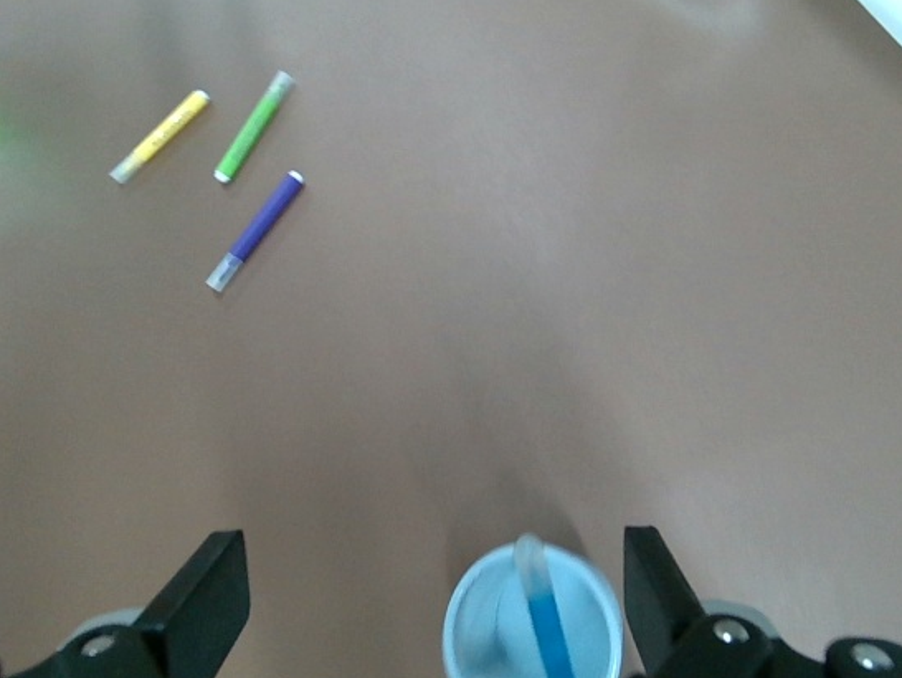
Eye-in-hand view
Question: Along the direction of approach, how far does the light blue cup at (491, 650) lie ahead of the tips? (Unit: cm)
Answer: 19.8 centimeters

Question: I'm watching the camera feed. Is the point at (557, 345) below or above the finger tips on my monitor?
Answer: above

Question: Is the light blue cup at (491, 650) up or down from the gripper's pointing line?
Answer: down

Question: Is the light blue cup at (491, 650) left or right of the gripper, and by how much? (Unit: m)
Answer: 0.021 meters to the right

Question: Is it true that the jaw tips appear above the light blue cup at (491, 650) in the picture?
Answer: yes

